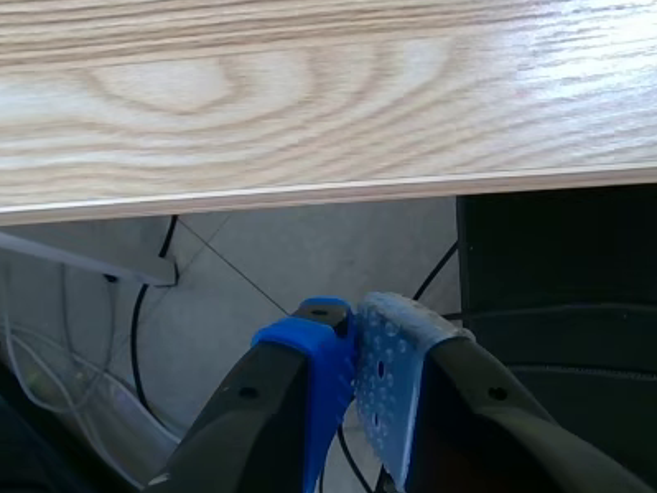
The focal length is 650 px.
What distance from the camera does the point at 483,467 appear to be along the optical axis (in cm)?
8.5

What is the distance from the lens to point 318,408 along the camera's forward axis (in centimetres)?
11.0

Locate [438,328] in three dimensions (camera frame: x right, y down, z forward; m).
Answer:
(0.018, 0.014, 0.108)

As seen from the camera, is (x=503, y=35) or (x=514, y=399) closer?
(x=514, y=399)

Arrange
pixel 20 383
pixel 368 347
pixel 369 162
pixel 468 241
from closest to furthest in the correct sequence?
pixel 368 347 → pixel 369 162 → pixel 468 241 → pixel 20 383

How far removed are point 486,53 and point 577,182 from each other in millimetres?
37

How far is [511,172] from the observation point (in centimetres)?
15.2

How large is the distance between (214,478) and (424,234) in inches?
31.86

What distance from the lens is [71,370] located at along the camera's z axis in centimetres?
88.4

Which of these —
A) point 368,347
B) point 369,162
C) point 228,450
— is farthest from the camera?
point 369,162

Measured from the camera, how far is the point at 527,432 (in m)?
0.079

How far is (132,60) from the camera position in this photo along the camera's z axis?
0.533 ft

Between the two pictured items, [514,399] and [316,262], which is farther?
[316,262]

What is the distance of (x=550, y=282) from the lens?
369mm

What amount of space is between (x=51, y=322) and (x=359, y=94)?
0.851 m

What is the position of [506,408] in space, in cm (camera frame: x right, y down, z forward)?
(2.4, 2.2, 8.6)

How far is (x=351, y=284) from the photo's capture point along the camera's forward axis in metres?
0.868

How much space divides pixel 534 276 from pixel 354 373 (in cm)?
26.7

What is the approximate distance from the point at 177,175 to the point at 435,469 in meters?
0.095

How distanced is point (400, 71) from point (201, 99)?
48mm

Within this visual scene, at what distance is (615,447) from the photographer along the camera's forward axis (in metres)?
0.352

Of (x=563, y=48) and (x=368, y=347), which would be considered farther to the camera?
(x=563, y=48)

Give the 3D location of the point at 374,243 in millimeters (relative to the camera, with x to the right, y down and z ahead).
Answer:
(61, -3, 872)
